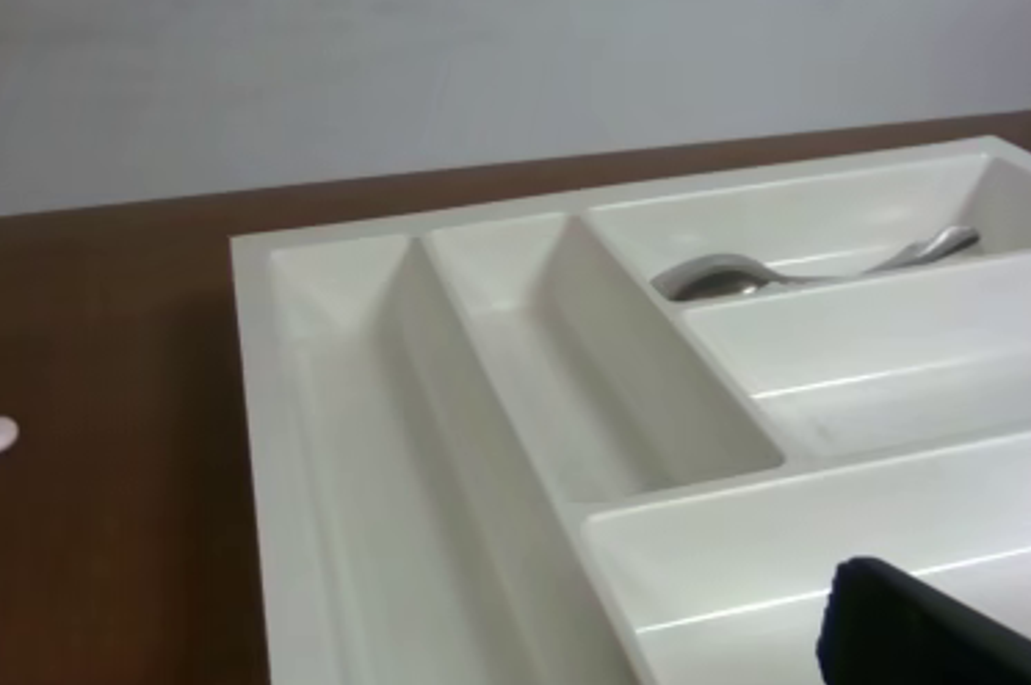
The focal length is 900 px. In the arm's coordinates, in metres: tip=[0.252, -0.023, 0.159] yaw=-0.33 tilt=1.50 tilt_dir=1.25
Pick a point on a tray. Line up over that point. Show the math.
Tray: at (584, 468)
Where the gripper would land: below the picture
Error right in the picture ~ 0.063 m
Error up in the picture ~ 0.213 m
Picture right, in the arm's axes = (cos(yaw), sin(yaw)) = (cos(-0.33), sin(-0.33)) = (0.946, -0.324)
Picture up, in the arm's axes = (-sin(yaw), cos(yaw)) = (0.324, 0.946)
Move = error right * picture right + error up * picture up = 0.063 * (0.946, -0.324) + 0.213 * (0.324, 0.946) = (0.129, 0.181) m
Target = tip + move = (0.252, -0.023) + (0.129, 0.181) = (0.381, 0.158) m
Length of the move = sqrt(0.129**2 + 0.181**2) = 0.222 m
Lined up before moving (within 0.02 m)? 0.222 >= 0.02, so no
